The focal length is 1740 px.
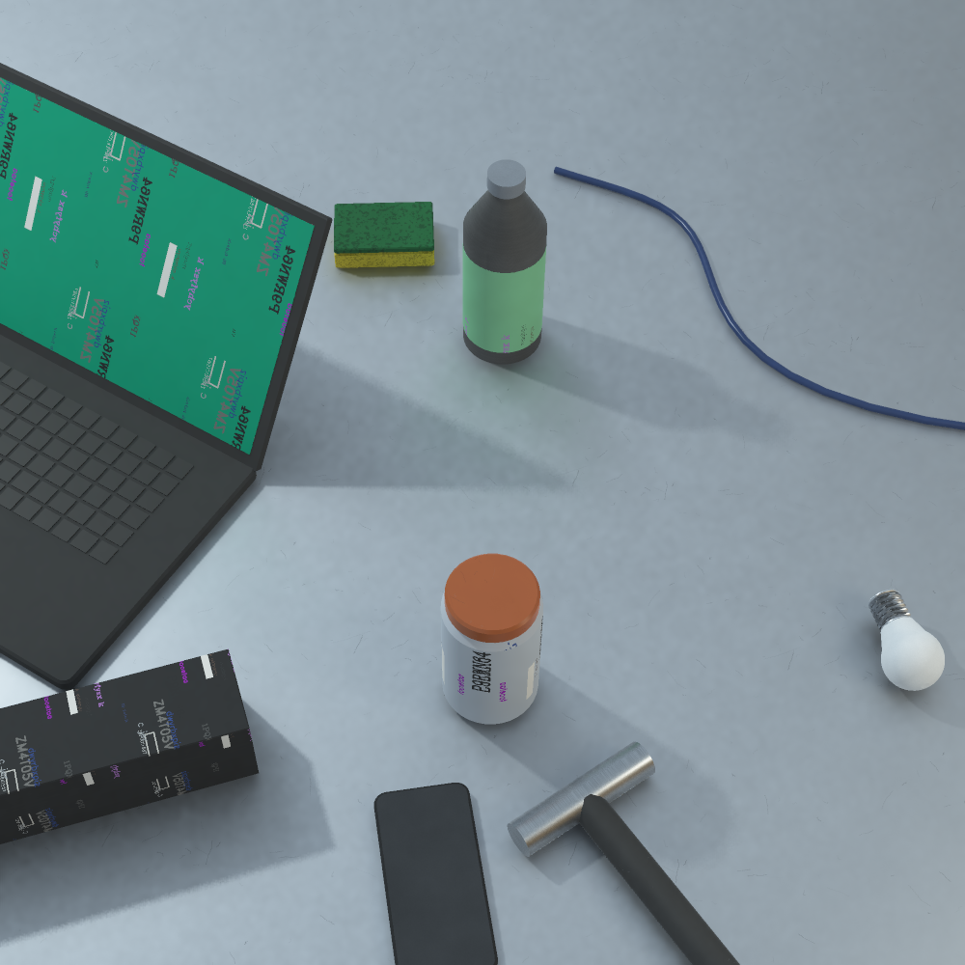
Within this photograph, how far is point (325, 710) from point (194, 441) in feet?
0.87

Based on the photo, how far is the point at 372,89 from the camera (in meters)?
1.67

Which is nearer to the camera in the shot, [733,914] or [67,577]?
[733,914]

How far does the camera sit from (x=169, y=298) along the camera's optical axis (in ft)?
4.54

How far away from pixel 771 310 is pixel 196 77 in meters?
0.60

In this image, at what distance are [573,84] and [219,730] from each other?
785 millimetres

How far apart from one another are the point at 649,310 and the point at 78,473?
1.648 ft

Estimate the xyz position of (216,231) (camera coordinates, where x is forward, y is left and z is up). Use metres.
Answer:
(1.348, 0.206, 0.195)

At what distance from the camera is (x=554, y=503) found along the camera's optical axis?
1.39 metres

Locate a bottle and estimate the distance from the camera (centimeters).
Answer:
(504, 268), 137.6 centimeters

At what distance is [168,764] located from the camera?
119.4cm

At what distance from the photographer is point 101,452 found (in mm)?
1396

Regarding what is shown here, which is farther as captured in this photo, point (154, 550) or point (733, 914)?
point (154, 550)

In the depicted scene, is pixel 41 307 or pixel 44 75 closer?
pixel 41 307

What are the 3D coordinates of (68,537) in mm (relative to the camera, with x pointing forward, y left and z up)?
(1347, 320, -43)

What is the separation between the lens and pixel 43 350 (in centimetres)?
145.3

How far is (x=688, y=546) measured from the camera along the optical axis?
4.472 feet

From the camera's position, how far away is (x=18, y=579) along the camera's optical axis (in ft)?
4.35

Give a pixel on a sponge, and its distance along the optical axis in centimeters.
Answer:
(383, 234), 152.3 centimeters
